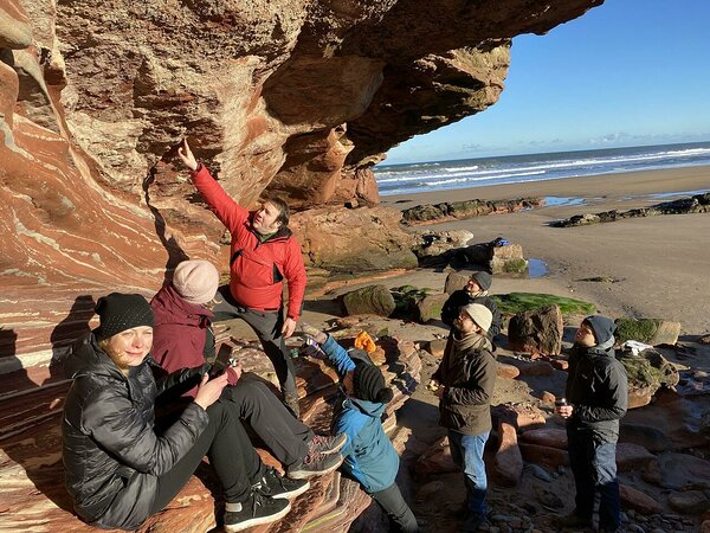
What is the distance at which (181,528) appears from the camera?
329 cm

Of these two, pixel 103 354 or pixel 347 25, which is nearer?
pixel 103 354

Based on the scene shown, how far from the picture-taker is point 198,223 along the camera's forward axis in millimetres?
7750

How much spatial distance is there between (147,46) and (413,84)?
714 cm

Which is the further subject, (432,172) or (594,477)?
(432,172)

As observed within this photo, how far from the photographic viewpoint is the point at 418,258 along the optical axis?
19.2m

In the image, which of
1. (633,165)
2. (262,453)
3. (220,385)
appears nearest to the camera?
(220,385)

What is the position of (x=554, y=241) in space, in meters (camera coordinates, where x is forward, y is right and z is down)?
(20.66, 8.55, -1.09)

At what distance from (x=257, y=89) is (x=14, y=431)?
223 inches

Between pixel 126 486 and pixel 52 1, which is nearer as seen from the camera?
pixel 126 486

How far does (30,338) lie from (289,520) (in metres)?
3.03

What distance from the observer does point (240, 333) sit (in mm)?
10422

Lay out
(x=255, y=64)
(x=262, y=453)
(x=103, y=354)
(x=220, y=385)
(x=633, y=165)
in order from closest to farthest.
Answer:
(x=103, y=354), (x=220, y=385), (x=262, y=453), (x=255, y=64), (x=633, y=165)

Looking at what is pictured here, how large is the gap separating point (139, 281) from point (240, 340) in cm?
221

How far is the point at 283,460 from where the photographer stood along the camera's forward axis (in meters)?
3.97

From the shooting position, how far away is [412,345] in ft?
26.1

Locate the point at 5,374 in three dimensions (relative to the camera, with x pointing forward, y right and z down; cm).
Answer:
(441, -320, 99)

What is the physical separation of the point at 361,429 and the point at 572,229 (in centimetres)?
2180

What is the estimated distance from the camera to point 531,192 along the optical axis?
1692 inches

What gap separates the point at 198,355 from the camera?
400cm

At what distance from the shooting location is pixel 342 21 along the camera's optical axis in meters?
6.86

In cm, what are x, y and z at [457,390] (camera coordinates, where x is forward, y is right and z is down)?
(469, 100, 120)

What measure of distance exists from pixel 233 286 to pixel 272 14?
3326 millimetres
